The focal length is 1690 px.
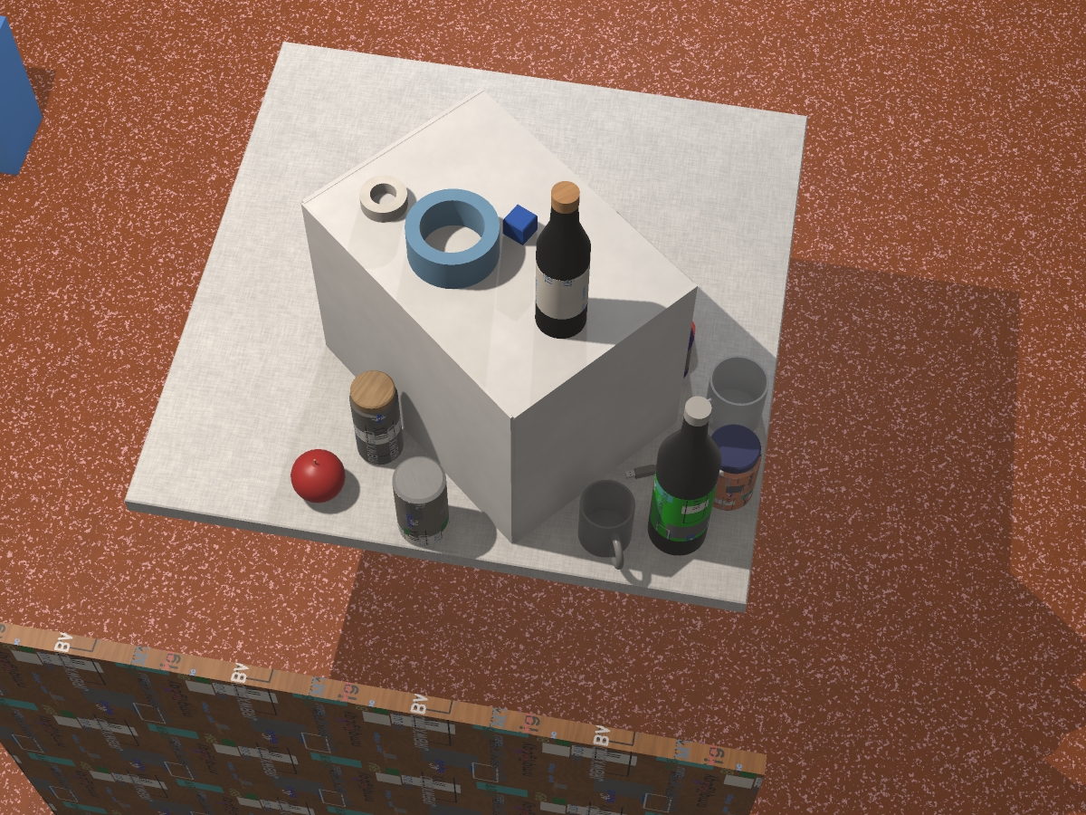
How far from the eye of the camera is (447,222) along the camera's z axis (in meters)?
2.023

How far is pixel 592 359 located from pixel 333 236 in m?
0.350

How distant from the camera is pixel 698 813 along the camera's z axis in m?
1.700

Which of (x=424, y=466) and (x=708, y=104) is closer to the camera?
(x=424, y=466)

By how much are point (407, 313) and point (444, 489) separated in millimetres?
237

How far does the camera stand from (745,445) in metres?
2.109

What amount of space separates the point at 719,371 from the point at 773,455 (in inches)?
32.88

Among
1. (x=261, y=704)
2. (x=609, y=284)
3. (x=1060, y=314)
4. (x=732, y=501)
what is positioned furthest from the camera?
(x=1060, y=314)

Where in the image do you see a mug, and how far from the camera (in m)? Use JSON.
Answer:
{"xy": [737, 392], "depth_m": 2.275}

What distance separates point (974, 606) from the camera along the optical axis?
288.1cm

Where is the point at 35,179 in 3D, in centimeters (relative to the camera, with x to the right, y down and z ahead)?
(-99.7, -44.8, 333.2)

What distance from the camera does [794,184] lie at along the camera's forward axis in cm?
246.6

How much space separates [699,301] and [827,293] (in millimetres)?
918

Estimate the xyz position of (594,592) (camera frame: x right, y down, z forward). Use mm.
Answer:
(87, 315, 2886)

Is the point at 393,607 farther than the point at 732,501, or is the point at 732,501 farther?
the point at 393,607

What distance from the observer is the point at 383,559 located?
291.4 cm

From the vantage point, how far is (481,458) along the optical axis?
6.752 feet

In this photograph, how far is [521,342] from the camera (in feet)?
6.378
